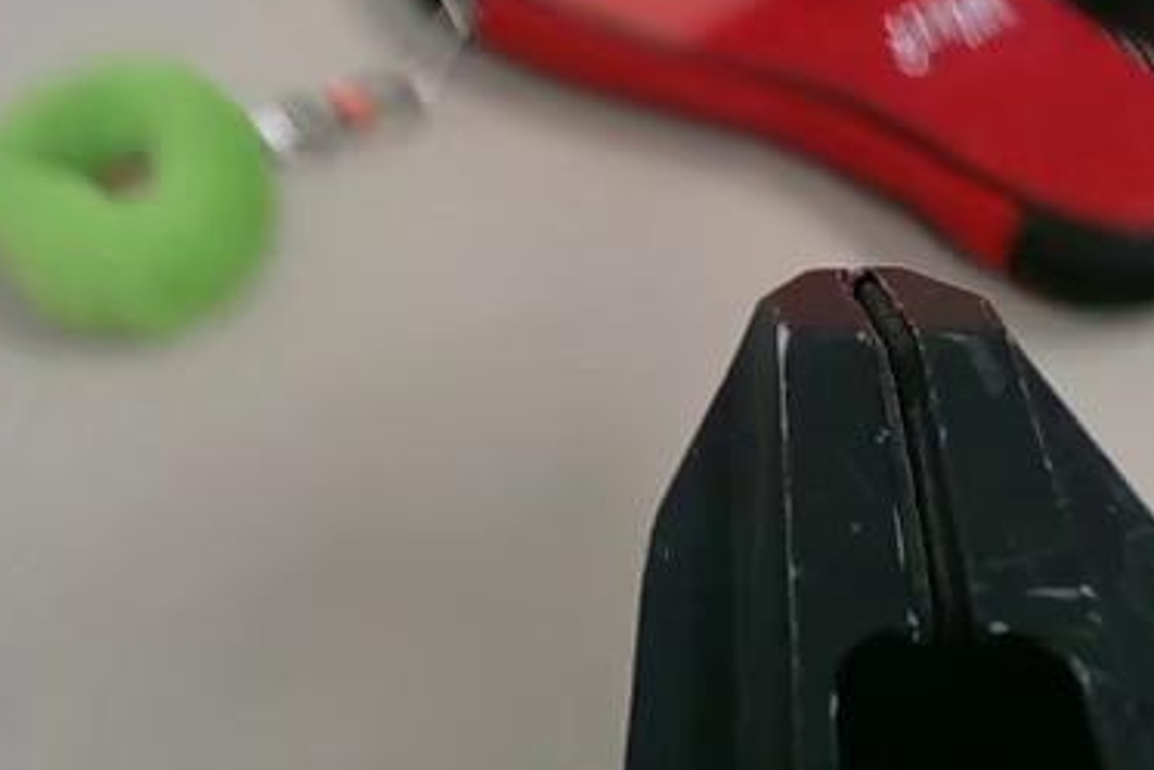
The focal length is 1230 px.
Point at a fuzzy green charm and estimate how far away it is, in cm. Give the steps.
Position in the image: (125, 177)
Endpoints: (7, 277), (247, 117)
Size in the image = √((247 - 7)² + (277 - 117)²) = 288 px
Real size ≈ 5.5 cm
Distance from the camera = focal length · real size / size in the image = 1230 · 5.5 / 288 = 23.5 cm
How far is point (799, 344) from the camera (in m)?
0.08
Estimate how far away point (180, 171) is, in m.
0.25
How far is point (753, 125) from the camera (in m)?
0.27
